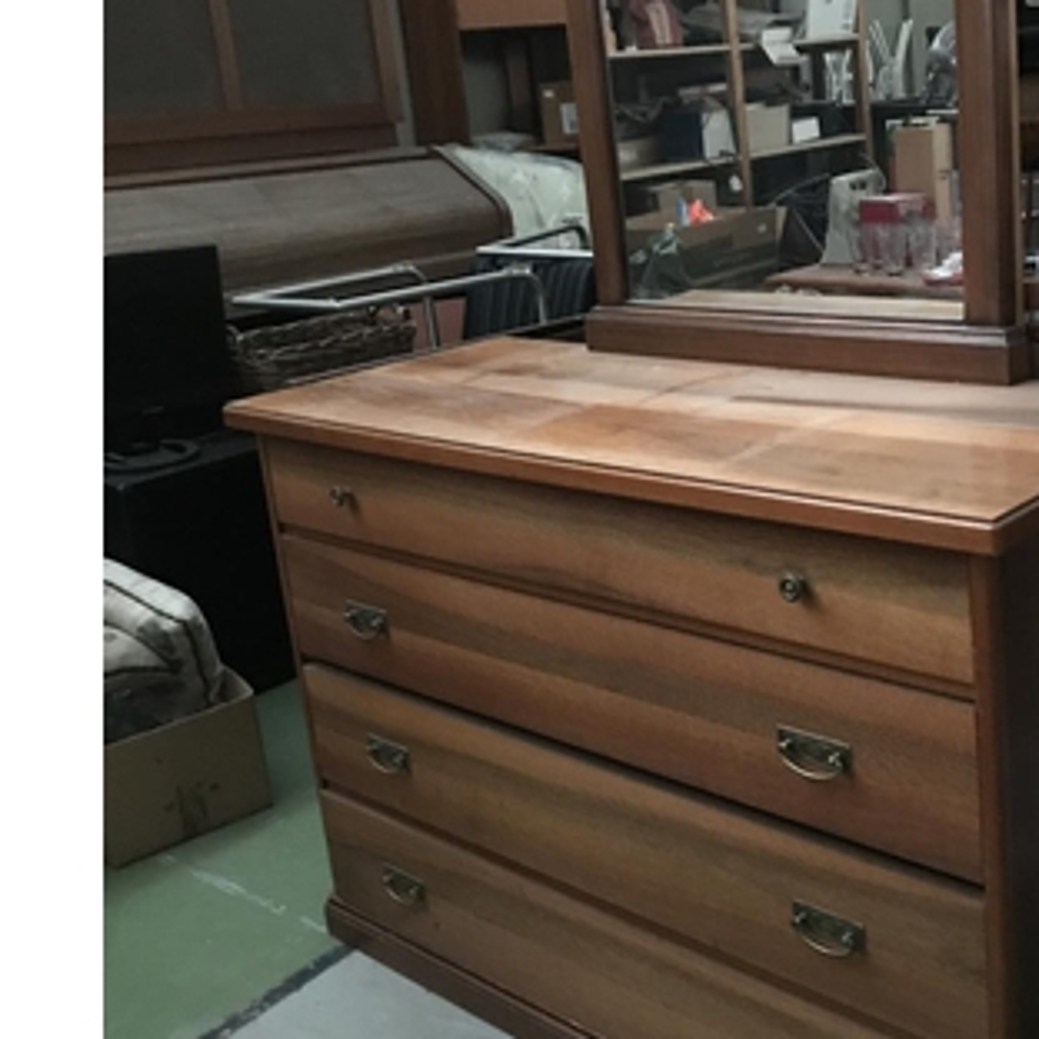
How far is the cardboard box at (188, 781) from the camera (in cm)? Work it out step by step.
Endpoints: (231, 672), (108, 868)
True size ~ 38.1 cm
Size in the image = sqrt((231 - 108)**2 + (868 - 672)**2) = 231 px
Focal length ~ 1400 px
Distance from the camera = focal length * true size / size in the image = 1400 * 38.1 / 231 = 230.9 cm
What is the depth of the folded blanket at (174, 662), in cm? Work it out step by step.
Endpoints: (108, 558), (108, 745)
True size ~ 31.0 cm
Size in the image = 745 - 558 = 187 px
Distance from the camera = focal length * true size / size in the image = 1400 * 31.0 / 187 = 232.1 cm
